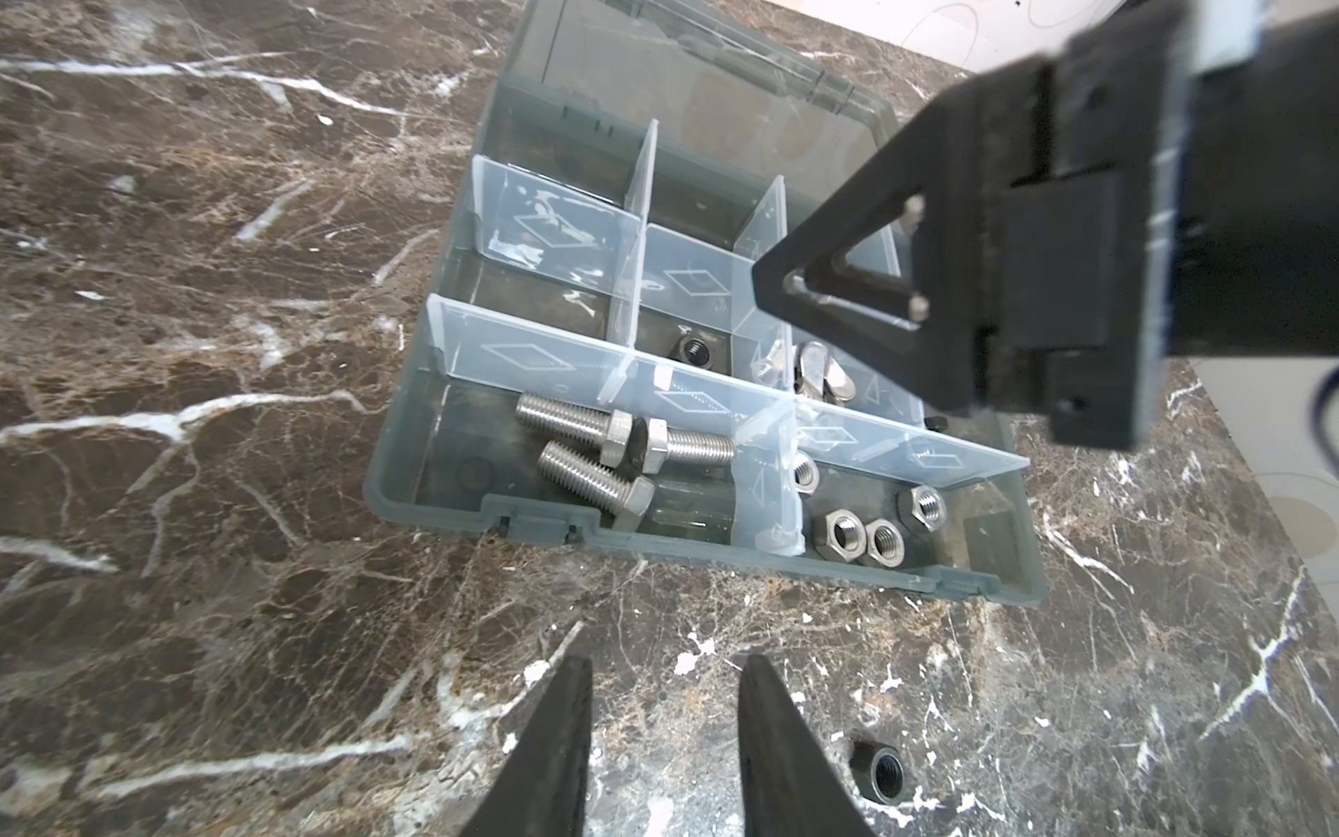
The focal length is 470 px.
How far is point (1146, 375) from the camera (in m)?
0.08
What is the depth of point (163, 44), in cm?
21.9
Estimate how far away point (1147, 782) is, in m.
0.27
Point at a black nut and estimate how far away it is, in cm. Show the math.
Position in the image: (886, 771)
Endpoints: (849, 767), (906, 778)
Apparent size = sqrt((906 - 849)**2 + (778 - 767)**2) = 58 px
Actual size ~ 2.6 cm
Distance from the camera = focal length * actual size / apparent size = 470 * 2.6 / 58 = 21.1 cm
